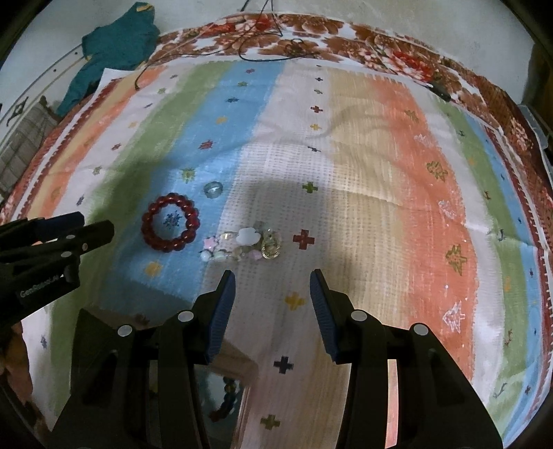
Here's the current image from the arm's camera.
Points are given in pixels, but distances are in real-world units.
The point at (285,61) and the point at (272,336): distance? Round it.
about 53cm
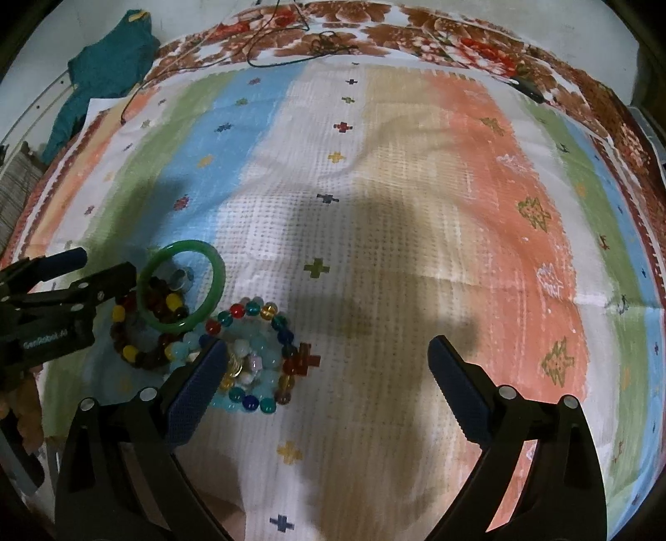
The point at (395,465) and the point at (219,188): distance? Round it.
about 25cm
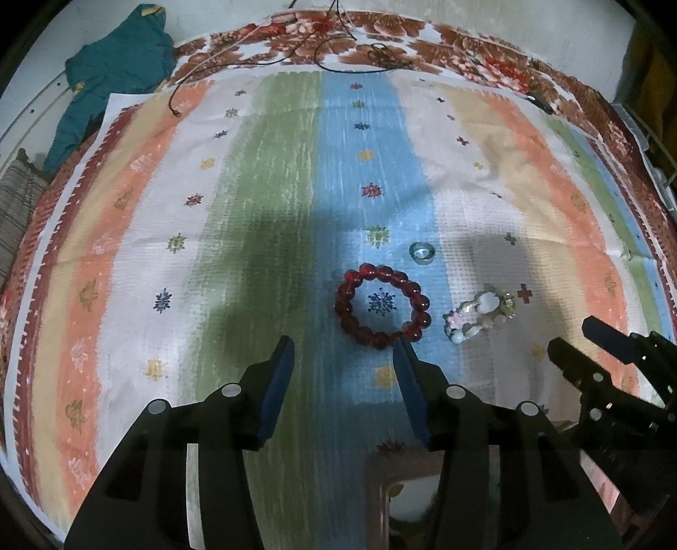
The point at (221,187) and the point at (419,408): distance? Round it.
about 27cm
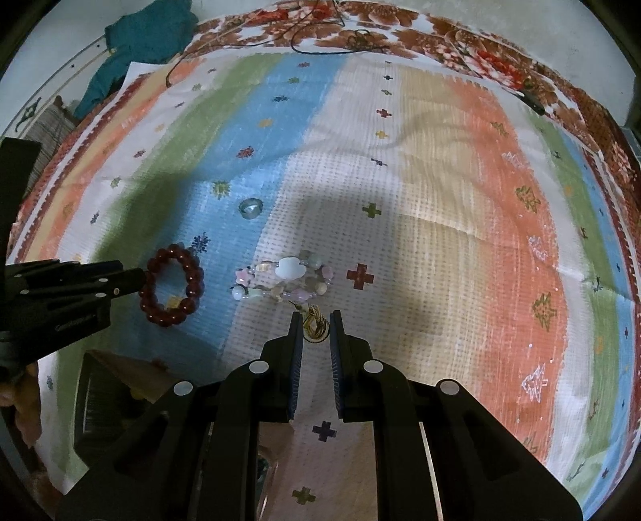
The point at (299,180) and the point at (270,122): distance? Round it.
about 11cm
